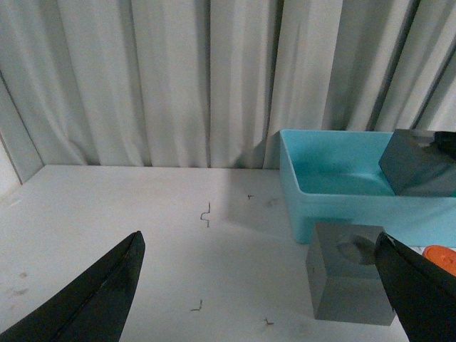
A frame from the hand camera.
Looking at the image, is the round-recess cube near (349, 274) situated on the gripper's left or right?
That's right.

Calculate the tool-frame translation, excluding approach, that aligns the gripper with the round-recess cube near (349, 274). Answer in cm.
Go 12.3 cm to the right and 17.7 cm down.

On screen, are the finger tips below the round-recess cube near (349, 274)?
No.

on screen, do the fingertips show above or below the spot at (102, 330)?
The fingertips appear above the spot at (102, 330) in the image.

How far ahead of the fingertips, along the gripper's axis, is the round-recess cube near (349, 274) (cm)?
That'd be 13.4 cm.

